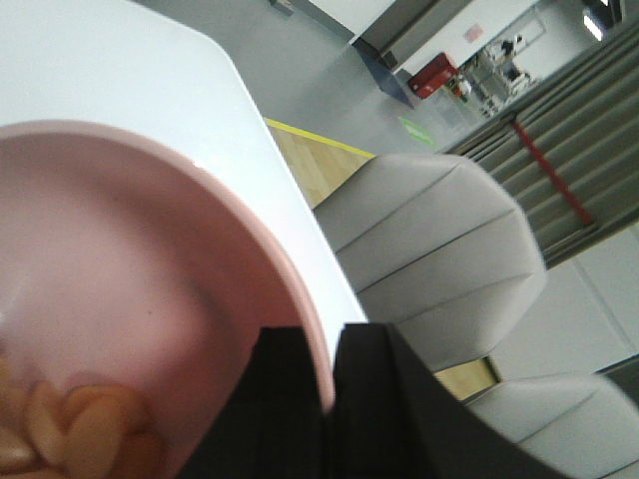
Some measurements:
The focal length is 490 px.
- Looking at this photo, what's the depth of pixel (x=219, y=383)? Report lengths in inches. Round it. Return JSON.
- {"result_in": 6}
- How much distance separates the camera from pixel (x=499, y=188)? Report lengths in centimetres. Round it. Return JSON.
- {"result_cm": 113}
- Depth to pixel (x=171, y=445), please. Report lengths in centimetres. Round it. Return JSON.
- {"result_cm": 16}
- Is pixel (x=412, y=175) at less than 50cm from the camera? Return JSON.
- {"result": false}
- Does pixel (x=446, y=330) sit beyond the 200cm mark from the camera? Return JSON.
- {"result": false}
